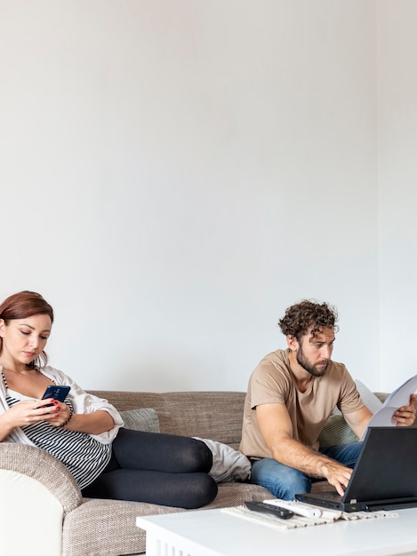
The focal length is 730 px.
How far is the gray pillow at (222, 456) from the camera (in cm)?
274.4
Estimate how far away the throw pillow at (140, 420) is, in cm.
298.4
